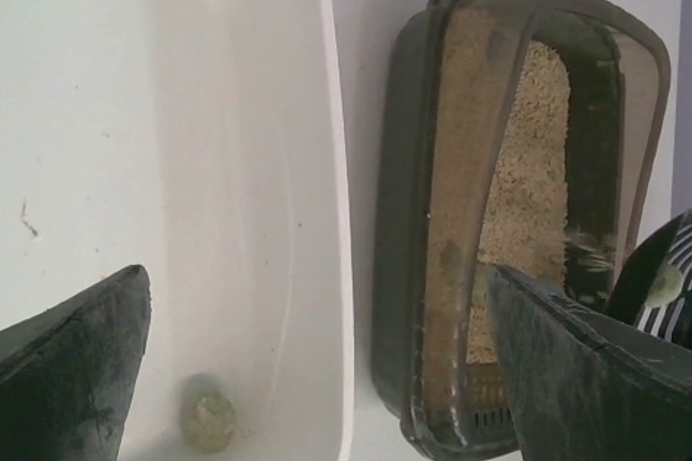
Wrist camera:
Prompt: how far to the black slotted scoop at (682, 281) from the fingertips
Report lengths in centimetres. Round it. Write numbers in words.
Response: Thirty-two centimetres

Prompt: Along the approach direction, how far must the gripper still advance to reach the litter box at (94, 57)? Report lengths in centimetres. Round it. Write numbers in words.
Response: Seventeen centimetres

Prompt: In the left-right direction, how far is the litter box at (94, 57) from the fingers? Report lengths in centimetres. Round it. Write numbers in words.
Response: Left: twelve centimetres

